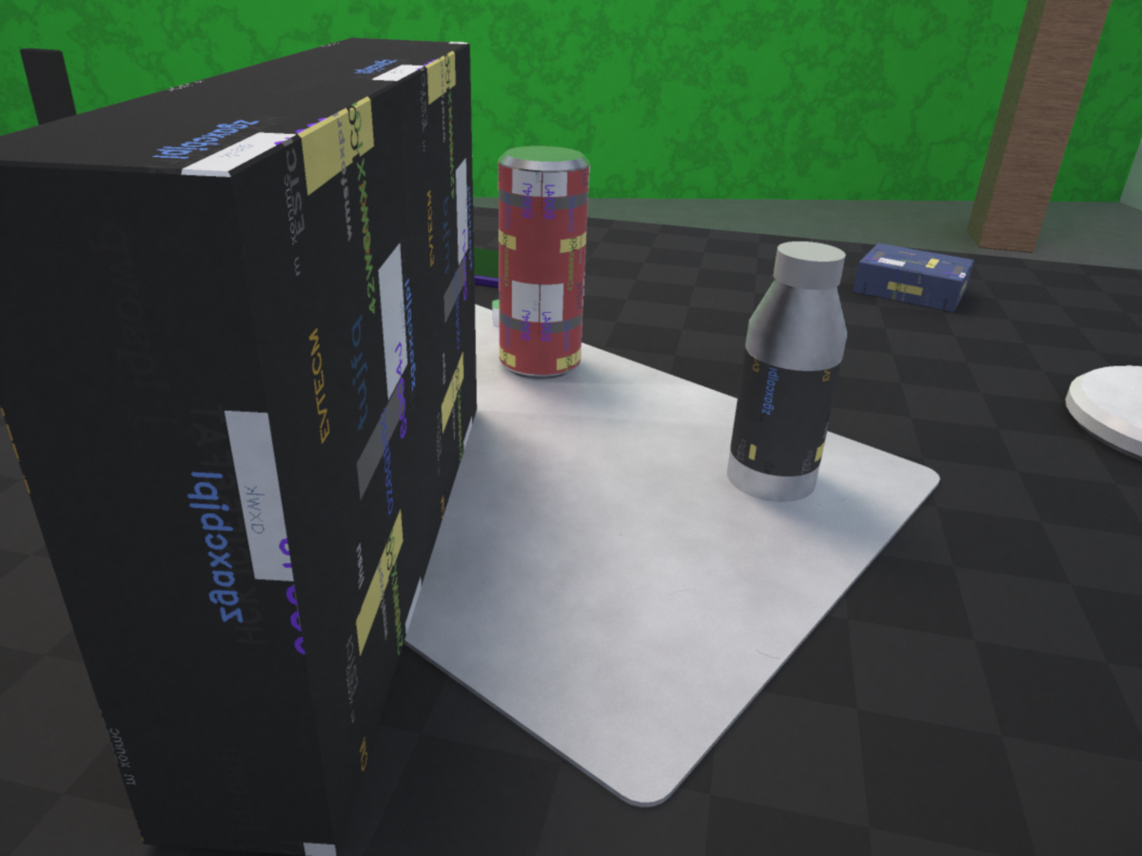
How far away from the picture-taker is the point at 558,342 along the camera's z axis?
1.708ft

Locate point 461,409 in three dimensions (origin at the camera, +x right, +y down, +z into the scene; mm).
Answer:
(-56, -10, 433)

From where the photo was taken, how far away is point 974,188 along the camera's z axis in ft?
13.060

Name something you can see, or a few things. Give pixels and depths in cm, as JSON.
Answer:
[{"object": "box", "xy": [914, 277], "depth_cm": 67.8}, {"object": "can", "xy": [541, 259], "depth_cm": 49.2}]

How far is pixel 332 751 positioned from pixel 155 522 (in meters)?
0.087

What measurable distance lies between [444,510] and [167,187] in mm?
261

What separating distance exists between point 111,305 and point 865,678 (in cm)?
28.1

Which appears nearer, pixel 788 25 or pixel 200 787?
pixel 200 787

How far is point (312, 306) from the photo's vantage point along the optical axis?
0.199m

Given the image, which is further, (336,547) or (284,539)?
(336,547)

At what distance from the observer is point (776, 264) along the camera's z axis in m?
0.385

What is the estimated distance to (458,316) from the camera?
0.408 m

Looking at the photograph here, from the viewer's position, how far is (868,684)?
31.8 centimetres

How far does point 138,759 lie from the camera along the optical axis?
0.753 feet

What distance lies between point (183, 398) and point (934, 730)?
0.269m

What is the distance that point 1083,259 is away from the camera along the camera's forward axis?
10.602 feet

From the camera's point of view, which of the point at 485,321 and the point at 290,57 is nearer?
the point at 290,57

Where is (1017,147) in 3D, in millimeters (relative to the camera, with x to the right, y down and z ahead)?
(1650, -1035, 3117)
